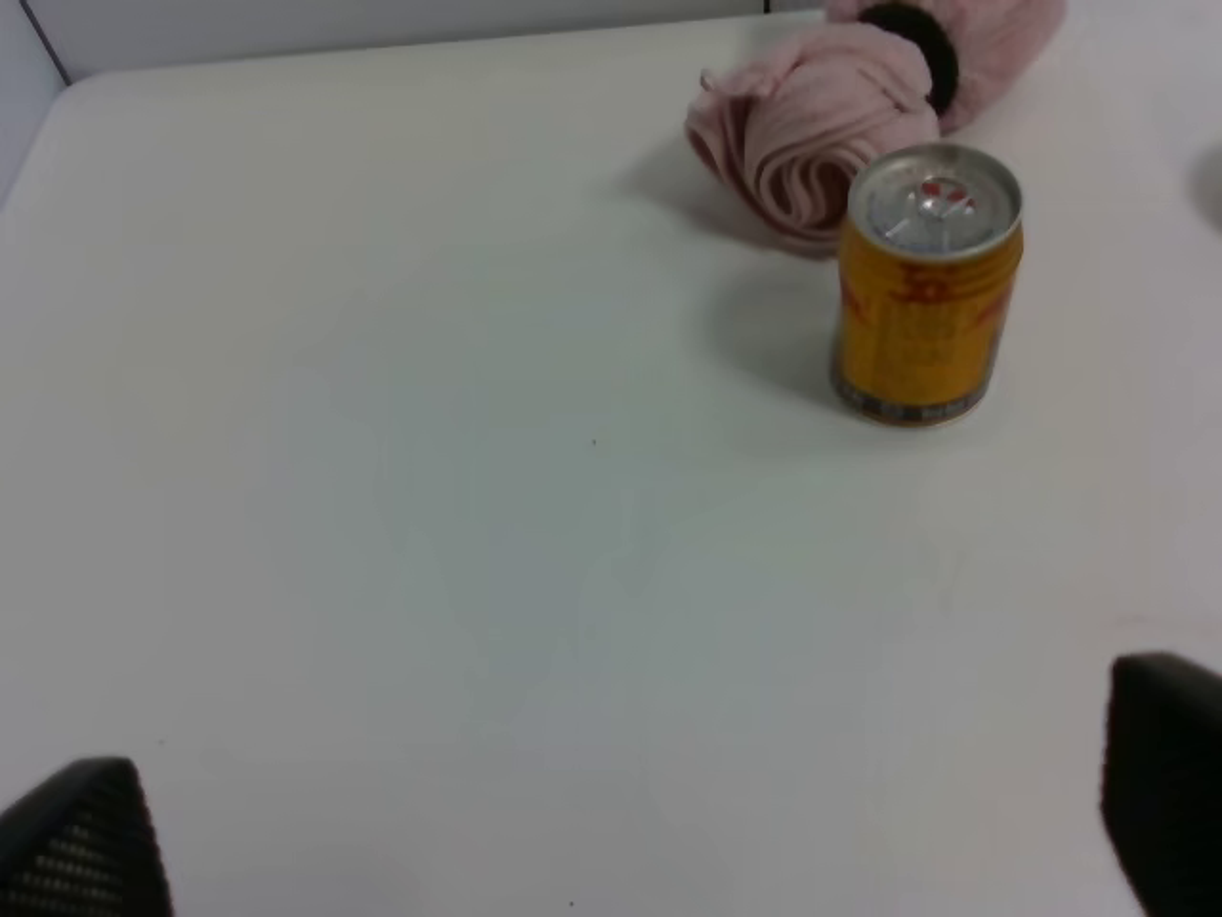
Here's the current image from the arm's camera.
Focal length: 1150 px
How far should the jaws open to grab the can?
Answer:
Around 0.061 metres.
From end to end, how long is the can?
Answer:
Around 0.105 metres.
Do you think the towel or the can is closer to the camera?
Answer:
The can.
